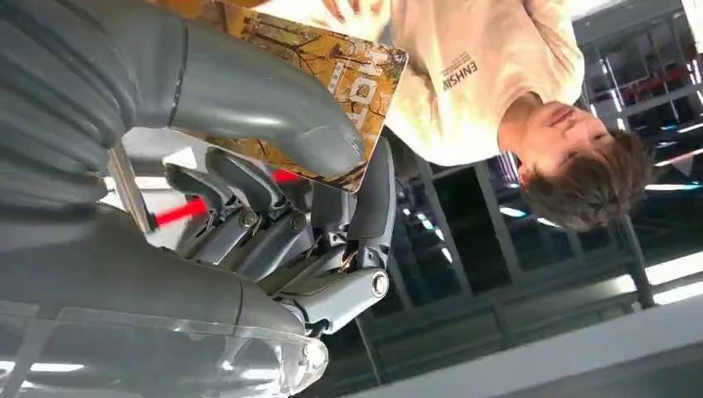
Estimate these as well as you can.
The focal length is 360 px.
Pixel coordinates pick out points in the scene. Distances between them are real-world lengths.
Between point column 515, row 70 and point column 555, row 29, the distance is 141 millimeters.
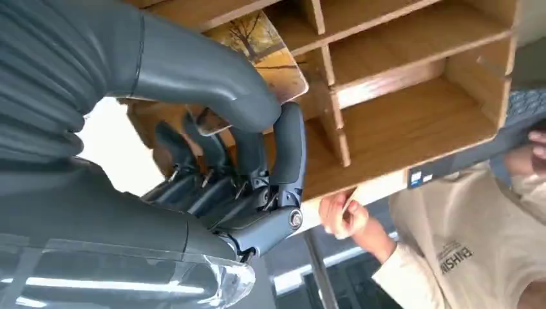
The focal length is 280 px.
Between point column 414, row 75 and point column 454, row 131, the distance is 52 millimeters.
